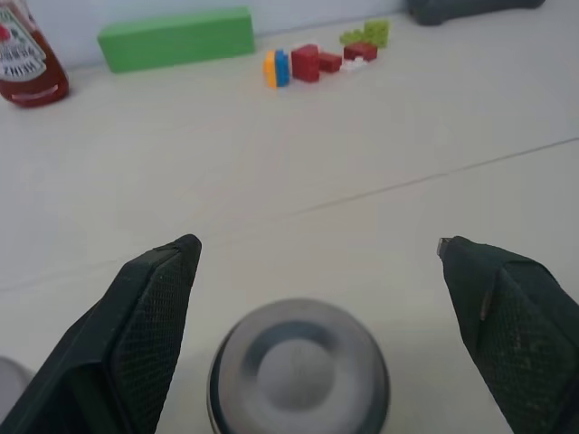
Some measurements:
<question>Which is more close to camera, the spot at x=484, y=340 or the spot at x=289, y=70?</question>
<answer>the spot at x=484, y=340</answer>
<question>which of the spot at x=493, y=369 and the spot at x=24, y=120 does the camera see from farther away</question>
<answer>the spot at x=24, y=120</answer>
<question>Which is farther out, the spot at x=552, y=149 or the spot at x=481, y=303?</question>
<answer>the spot at x=552, y=149</answer>
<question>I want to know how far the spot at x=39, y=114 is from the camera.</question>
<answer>404 millimetres</answer>
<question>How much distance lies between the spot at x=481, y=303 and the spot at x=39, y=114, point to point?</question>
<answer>484 millimetres</answer>
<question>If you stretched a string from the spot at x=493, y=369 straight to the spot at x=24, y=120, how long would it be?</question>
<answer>490 millimetres</answer>
